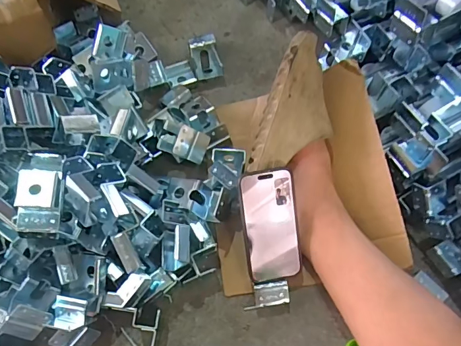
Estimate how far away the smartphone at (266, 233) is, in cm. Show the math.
Edge pixels: (263, 171), (276, 280)
Actual size across the view ≈ 14.4 cm
Size in pixels = √((276 - 263)² + (280 - 171)²) = 110 px
Focal length ≈ 400 px
Depth = focal length · actual size / size in pixels = 400 · 14.4 / 110 = 52.4 cm
